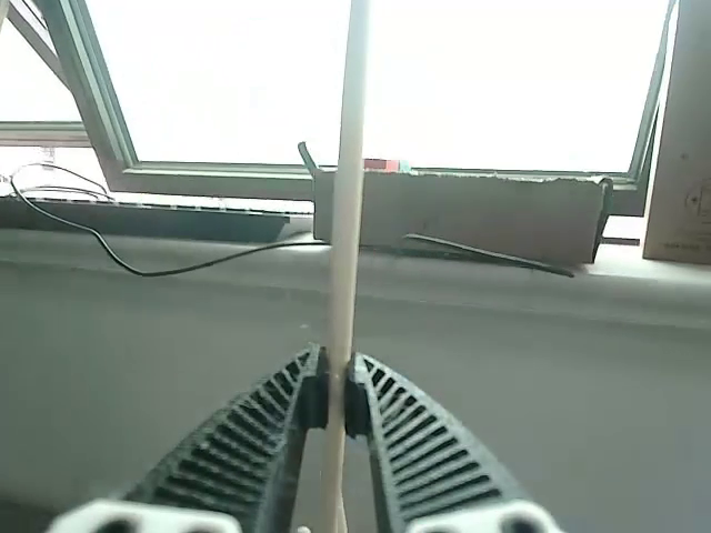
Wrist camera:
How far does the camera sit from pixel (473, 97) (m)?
0.64 m

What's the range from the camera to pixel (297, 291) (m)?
0.36 m

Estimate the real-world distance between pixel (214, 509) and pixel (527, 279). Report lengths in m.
0.25 m

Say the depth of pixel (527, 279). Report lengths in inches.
12 in

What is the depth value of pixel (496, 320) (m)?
0.33 m

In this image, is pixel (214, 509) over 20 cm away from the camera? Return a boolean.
False

